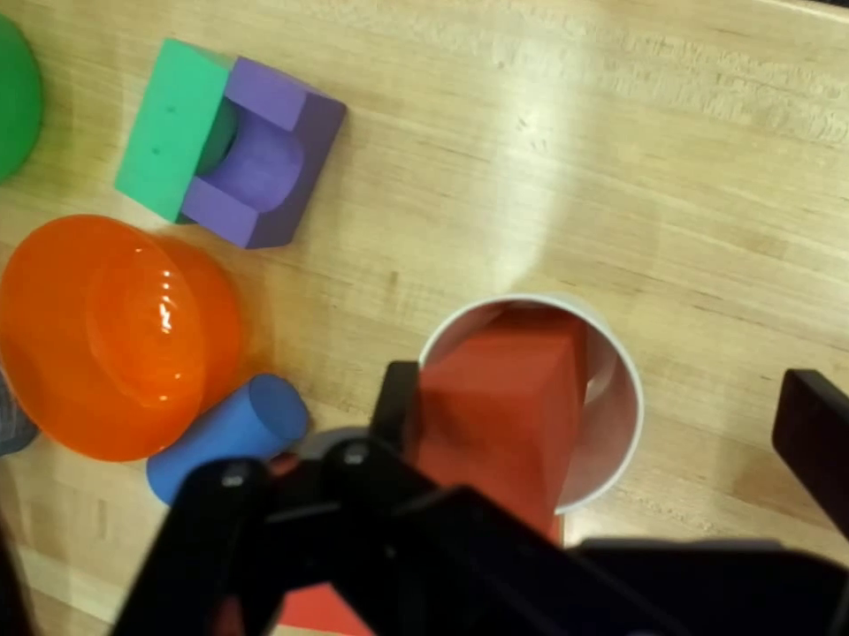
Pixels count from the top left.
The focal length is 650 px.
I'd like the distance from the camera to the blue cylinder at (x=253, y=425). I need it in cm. 30.5 cm.
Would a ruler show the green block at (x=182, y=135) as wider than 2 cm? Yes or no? Yes.
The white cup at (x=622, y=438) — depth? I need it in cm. 22.7 cm.
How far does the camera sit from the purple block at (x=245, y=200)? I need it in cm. 29.5 cm.
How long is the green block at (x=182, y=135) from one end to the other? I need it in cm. 7.7 cm.
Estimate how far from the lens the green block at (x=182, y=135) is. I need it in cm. 29.1 cm.
